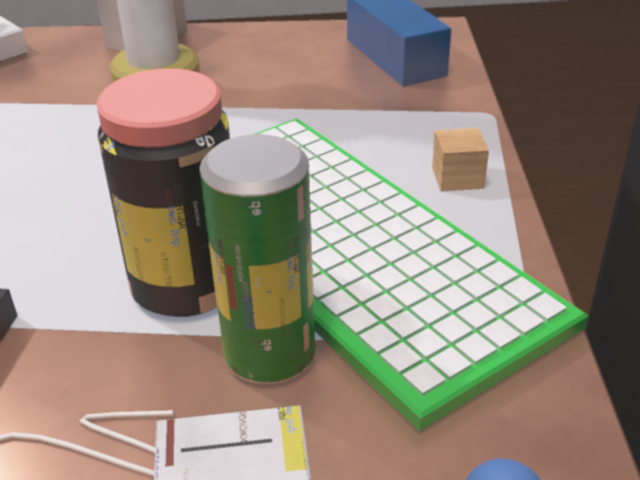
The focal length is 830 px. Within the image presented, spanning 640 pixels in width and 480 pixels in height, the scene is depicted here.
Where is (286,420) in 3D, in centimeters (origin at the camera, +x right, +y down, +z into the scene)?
(-1.4, 7.5, 34.5)

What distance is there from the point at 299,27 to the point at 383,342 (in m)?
0.491

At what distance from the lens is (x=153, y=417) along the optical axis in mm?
447

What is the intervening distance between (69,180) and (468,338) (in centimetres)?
34.0

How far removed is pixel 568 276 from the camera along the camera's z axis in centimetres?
193.2

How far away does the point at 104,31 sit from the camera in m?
0.819

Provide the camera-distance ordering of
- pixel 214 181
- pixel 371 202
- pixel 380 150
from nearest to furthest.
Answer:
1. pixel 214 181
2. pixel 371 202
3. pixel 380 150

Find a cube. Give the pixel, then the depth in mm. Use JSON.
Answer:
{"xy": [459, 159], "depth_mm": 598}

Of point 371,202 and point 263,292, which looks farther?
point 371,202

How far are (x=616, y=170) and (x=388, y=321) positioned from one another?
6.524 ft

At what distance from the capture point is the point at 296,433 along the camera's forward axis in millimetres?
339

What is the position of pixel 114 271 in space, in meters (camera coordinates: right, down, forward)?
(-0.136, 0.021, 0.547)

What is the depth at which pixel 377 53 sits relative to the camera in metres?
0.779

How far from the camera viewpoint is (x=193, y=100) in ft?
1.459

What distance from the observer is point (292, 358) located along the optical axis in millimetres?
453

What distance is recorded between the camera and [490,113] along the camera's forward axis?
2.324 ft

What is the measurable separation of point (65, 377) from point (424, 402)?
20.3 cm

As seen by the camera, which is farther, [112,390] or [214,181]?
[112,390]
